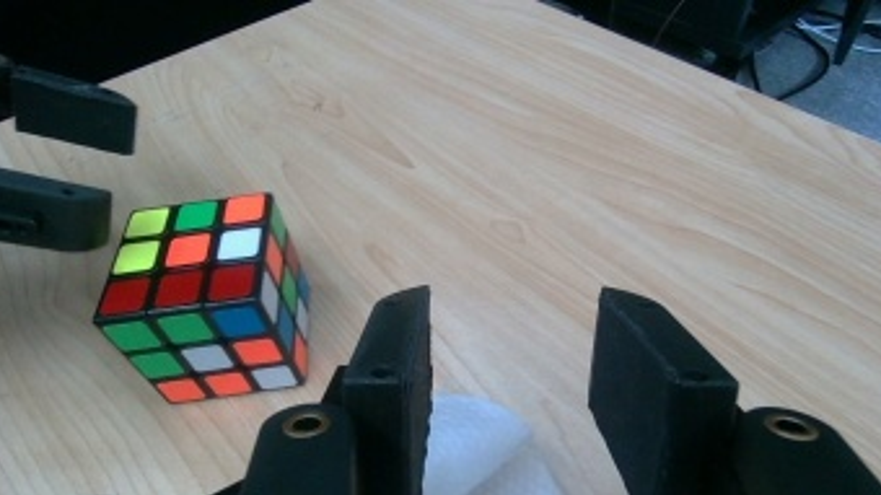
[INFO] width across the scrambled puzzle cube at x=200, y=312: 7.8 centimetres
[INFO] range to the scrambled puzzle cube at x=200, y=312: 18.5 centimetres
